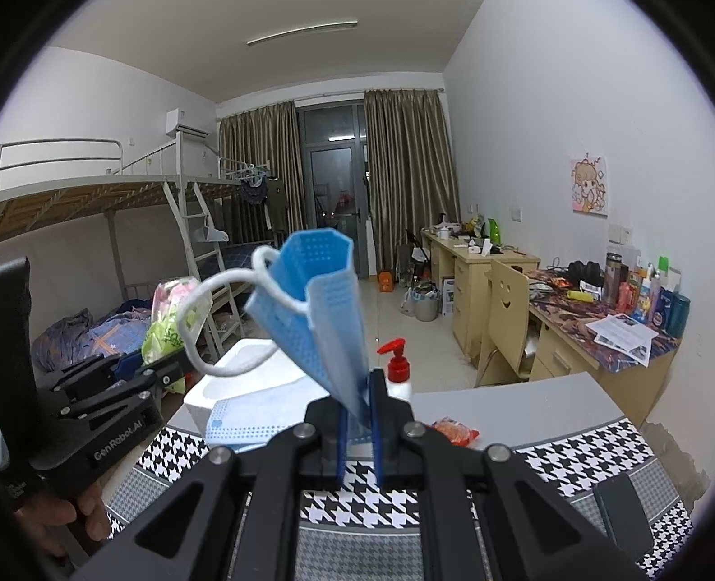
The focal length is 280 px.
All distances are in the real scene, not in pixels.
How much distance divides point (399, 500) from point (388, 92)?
4.088m

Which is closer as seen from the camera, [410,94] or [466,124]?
[466,124]

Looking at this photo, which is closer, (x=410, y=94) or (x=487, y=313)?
(x=487, y=313)

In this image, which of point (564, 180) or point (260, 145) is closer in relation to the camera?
point (564, 180)

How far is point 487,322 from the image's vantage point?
1348 mm

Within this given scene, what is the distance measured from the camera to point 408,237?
3147mm

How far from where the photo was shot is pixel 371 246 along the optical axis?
3.837 m

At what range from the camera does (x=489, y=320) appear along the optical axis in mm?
1279

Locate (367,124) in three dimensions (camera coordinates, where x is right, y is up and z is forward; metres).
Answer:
(0.139, 2.229, 3.236)

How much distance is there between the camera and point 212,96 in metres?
2.902

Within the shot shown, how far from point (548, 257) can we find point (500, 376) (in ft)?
2.753

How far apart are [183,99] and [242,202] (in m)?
1.834

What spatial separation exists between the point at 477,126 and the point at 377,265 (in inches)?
87.97

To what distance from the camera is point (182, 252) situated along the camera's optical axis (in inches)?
110.47

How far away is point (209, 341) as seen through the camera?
1914 mm

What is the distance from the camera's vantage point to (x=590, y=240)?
1.047 metres

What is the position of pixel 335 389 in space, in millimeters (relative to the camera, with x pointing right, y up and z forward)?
(-7, -31, 84)

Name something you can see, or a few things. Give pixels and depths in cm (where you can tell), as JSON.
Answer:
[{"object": "bunk-bed", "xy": [109, 196]}, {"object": "mask", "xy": [321, 305], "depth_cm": 7.5}, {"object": "houndstooth tabletop", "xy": [577, 454]}]
